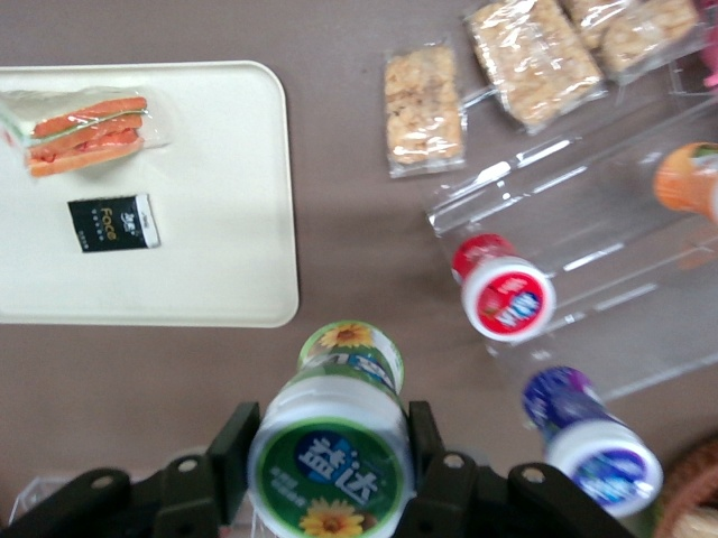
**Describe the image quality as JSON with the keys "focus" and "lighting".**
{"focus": "slightly soft", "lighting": "even and somewhat dim"}

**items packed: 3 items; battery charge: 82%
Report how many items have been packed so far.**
So far, 3 items have been packed.

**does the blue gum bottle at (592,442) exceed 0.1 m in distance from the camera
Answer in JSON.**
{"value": true}

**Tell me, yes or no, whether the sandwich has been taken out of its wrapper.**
No, it's still wrapped.

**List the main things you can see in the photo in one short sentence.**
There is a white tray with a wrapped sandwich and a small dark packet, several gum bottles, a clear plastic tray, wrapped snack bars and a black gripper.

